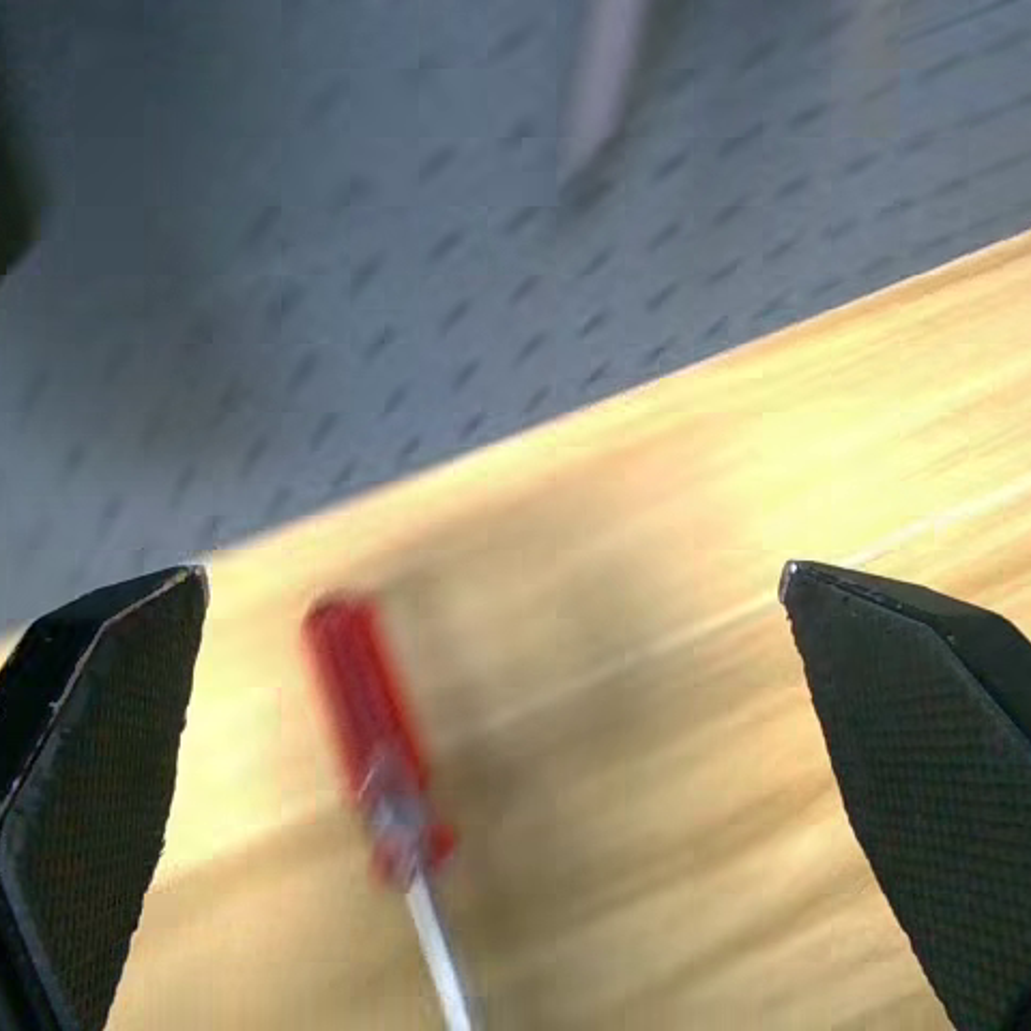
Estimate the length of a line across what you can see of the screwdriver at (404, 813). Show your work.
True span ≈ 1.9 cm
Opposite edges: (365, 827), (430, 805)
Span in the image = √((430 − 365)² + (827 − 805)²) = 69 px
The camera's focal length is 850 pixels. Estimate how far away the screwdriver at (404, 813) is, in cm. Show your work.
Distance from the camera = focal length × true span ÷ span in the image = 850 × 1.9 ÷ 69 = 23.4 cm
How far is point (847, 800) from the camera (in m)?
0.09
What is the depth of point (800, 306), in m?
0.32
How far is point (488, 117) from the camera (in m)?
0.21
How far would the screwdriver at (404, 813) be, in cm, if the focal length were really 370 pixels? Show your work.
Distance from the camera = focal length × true span ÷ span in the image = 370 × 1.9 ÷ 69 = 10.2 cm
